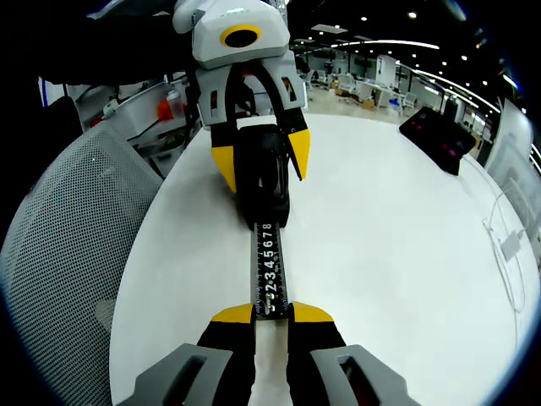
How far is the black tape measure case located at (260, 173) from me, looking through this camera, in mm?
about 149mm

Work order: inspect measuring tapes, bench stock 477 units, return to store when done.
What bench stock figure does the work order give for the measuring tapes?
477 units

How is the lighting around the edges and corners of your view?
Dark, with heavy vignetting

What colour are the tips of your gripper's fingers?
Yellow

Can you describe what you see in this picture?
A gripper with yellow-tipped fingers is at the near edge of a white table, holding the end of a black tape with white numbers that runs to a black case held by another gripper, with an office space in the background.

